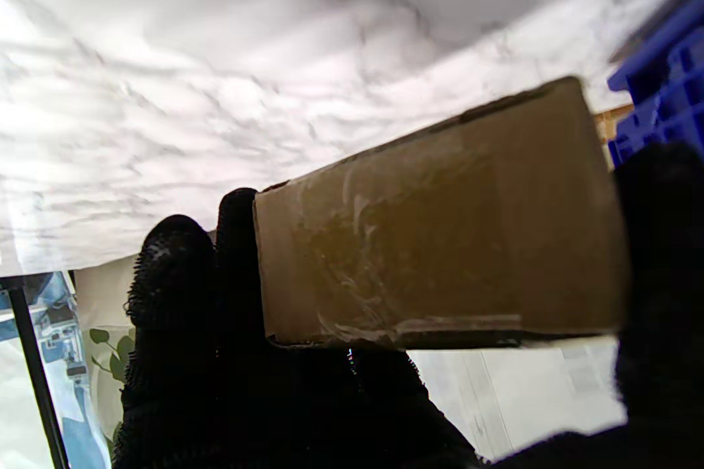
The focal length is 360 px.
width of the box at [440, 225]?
about 43mm
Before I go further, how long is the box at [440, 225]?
about 75mm
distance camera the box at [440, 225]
about 68mm
